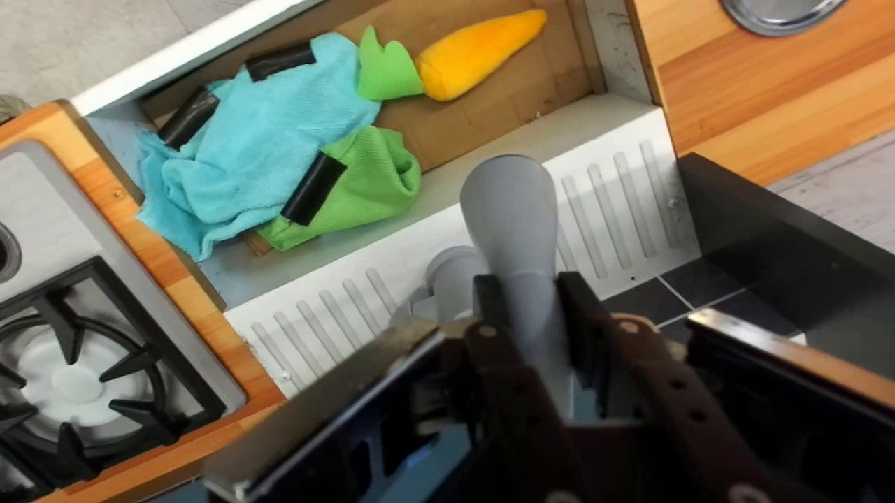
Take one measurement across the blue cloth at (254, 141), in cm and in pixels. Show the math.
True size ≈ 17.6 cm
Edges: (141, 221), (357, 70)
Apparent size = √((357 − 141)² + (221 − 70)²) = 264 px
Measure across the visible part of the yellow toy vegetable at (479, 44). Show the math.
True size ≈ 3.5 cm
Edges: (468, 26), (496, 69)
Apparent size = √((496 − 468)² + (69 − 26)²) = 51 px
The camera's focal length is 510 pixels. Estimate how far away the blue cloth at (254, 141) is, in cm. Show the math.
Depth = focal length × true size ÷ apparent size = 510 × 17.6 ÷ 264 = 34.0 cm
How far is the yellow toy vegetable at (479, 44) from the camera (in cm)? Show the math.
Depth = focal length × true size ÷ apparent size = 510 × 3.5 ÷ 51 = 35.0 cm
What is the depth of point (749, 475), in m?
0.07
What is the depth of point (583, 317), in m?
0.14
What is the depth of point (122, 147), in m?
0.34
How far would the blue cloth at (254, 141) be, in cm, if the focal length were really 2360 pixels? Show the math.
Depth = focal length × true size ÷ apparent size = 2360 × 17.6 ÷ 264 = 157.3 cm
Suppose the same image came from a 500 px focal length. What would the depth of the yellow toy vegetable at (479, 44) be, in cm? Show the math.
Depth = focal length × true size ÷ apparent size = 500 × 3.5 ÷ 51 = 34.3 cm
